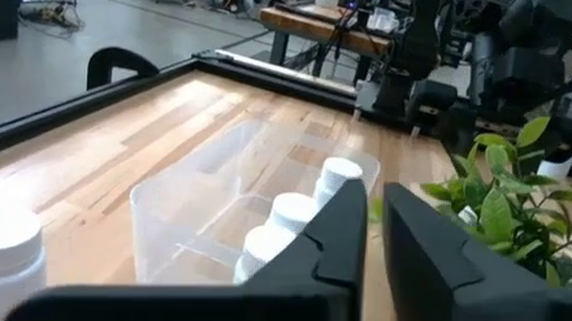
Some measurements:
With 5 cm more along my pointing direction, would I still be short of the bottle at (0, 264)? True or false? True.
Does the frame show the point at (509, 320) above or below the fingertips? Below.
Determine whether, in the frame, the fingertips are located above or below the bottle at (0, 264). Above.
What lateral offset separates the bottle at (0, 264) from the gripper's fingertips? 185 mm to the left.
